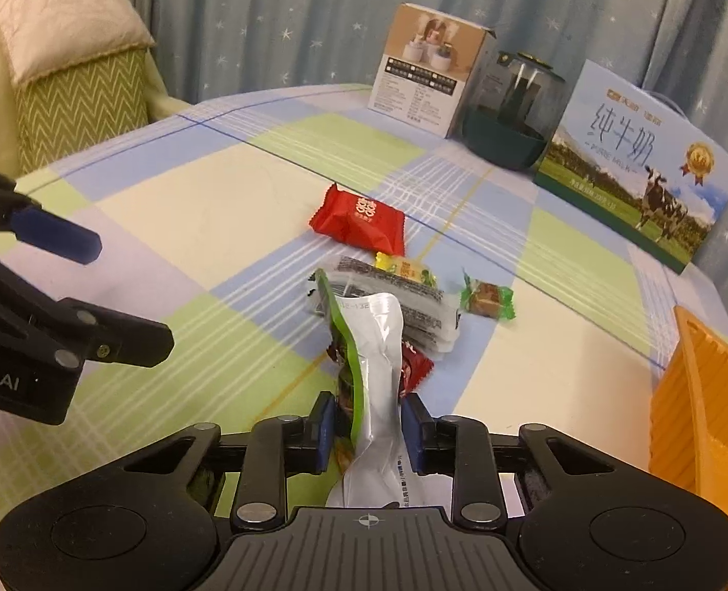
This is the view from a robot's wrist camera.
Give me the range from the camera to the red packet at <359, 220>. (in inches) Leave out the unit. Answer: 10
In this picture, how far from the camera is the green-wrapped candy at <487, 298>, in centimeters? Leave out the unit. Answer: 24
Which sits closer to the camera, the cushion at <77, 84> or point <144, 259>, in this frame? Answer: point <144, 259>
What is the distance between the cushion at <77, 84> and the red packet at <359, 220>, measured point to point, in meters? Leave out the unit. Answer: 0.96
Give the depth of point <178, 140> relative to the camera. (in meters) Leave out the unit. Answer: 0.35
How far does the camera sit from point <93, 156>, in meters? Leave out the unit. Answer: 0.30
